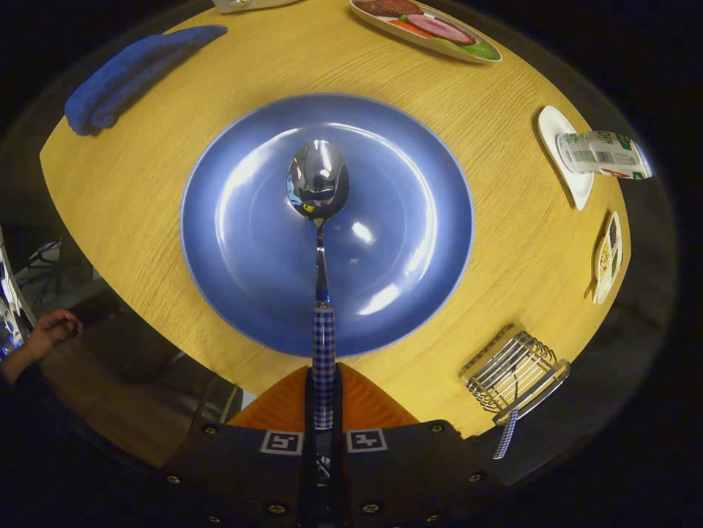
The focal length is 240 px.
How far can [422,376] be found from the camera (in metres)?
0.23

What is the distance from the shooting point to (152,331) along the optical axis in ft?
0.91

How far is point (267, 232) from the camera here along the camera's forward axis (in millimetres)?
162

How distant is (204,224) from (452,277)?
0.592 ft

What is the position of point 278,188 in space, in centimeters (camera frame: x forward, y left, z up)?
(15.5, 5.0, 6.1)

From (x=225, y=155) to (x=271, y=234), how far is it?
0.07 metres

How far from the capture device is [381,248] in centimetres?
17.9

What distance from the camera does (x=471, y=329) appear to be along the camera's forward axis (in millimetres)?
220

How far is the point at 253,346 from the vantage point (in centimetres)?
18.8

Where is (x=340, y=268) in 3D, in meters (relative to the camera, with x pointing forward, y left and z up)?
(0.177, 0.008, -0.003)

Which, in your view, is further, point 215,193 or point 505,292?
point 505,292

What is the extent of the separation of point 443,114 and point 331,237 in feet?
0.54

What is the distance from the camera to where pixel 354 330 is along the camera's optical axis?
6.95 inches

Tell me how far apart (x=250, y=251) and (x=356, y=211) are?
8.4cm

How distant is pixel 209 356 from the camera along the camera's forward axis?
7.31 inches

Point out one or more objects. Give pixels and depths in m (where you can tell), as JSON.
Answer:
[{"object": "wire cutlery holder", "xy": [513, 374]}, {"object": "tipped bottle", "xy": [601, 154]}, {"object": "wooden table", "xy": [129, 176]}, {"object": "steel spoon", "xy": [318, 183], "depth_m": 0.135}, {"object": "round blue plate", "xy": [232, 242], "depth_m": 0.157}, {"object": "small seed dish", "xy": [608, 257]}]

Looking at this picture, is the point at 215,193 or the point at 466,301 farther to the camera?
the point at 466,301
